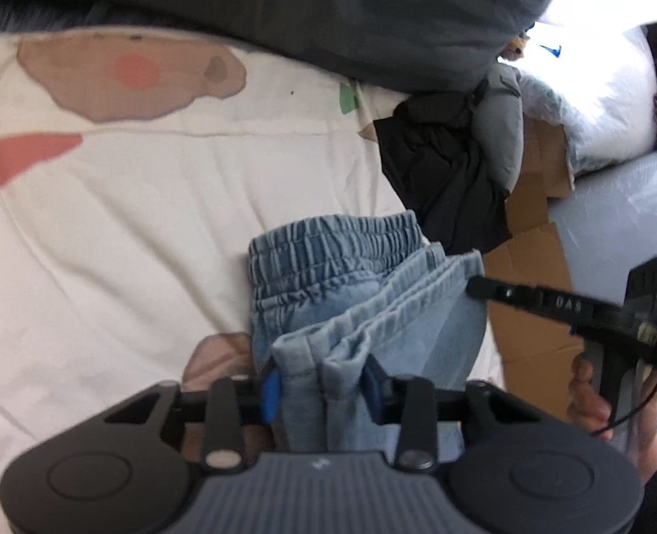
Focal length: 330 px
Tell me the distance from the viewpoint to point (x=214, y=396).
About 8.2 cm from the camera.
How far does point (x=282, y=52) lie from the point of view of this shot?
Close to 30.1 cm.
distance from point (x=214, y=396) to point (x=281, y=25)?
Estimated: 32.8 cm.
